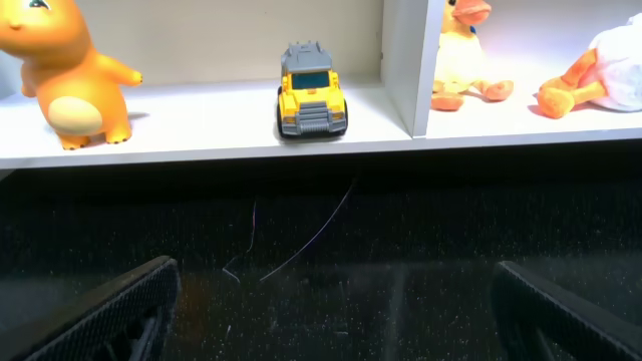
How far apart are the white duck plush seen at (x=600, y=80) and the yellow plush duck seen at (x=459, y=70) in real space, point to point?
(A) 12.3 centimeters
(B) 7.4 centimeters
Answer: A
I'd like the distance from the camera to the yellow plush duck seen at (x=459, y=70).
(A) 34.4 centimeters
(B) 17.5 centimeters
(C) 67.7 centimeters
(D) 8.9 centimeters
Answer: A
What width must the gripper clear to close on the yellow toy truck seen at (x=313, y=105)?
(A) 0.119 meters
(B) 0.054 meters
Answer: B
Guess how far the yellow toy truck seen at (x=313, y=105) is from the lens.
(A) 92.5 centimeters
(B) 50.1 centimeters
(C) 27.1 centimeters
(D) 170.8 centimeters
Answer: C
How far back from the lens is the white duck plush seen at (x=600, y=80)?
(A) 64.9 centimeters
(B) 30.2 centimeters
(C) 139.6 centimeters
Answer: B
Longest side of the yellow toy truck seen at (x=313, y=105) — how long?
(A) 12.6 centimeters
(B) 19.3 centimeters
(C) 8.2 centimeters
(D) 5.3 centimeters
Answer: C
